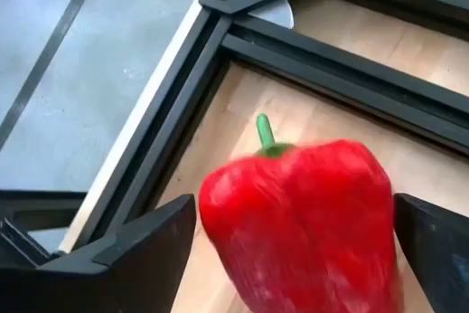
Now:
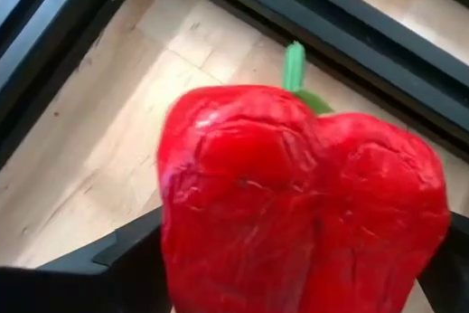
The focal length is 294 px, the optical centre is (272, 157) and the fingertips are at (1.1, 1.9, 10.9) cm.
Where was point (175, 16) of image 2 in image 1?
[253, 97]
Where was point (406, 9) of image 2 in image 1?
[436, 61]
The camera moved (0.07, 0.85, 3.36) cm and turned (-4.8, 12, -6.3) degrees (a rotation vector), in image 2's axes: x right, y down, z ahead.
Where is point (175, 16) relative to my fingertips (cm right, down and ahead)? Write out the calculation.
Same point in image 1: (253, 97)
Lens distortion: small
Without the rotation = (253, 97) rotated by (4.8, -12, 6.3) degrees = (197, 63)
Shift in y = 63 - 16 = 47 px
Pixels from centre = 63 - 157 = -94 px
Depth = (focal length * move down - pixels from centre * move ahead) / shift = (294 * 0.85 - (-94) * 3.36) / 47 = (249.9 - (-315.84)) / 47 = 565.74 / 47 = 12.0 cm
Right of the camera = (x - centre x) * depth / focal length = (175 - 272) * 12.0 / 294 = -4.0 cm
Down from the camera = (y - centre y) * depth / focal length = (16 - 157) * 12.0 / 294 = -5.8 cm
From the fingertips = (right, down, depth) - fingertips = (-4.0, -5.8, 12.0) - (1.1, 1.9, 10.9) = (-5.1, -7.7, 1.1) cm
If I closed now, would that point be between the fingertips? no
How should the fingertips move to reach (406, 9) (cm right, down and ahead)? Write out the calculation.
Same point in image 1: (436, 61)
Lens distortion: small
Without the rotation = (436, 61) rotated by (4.8, -12, 6.3) degrees = (376, 58)
Shift in y = 58 - 9 = 49 px
Pixels from centre = 58 - 157 = -99 px
Depth = (focal length * move down - pixels from centre * move ahead) / shift = (294 * 0.85 - (-99) * 3.36) / 49 = (249.9 - (-332.64)) / 49 = 582.54 / 49 = 11.9 cm
Right of the camera = (x - centre x) * depth / focal length = (406 - 272) * 11.9 / 294 = 5.4 cm
Down from the camera = (y - centre y) * depth / focal length = (9 - 157) * 11.9 / 294 = -6.0 cm
From the fingertips = (right, down, depth) - fingertips = (5.4, -6.0, 11.9) - (1.1, 1.9, 10.9) = (4.3, -7.9, 1.0) cm
If I closed now, would that point be between the fingertips? no
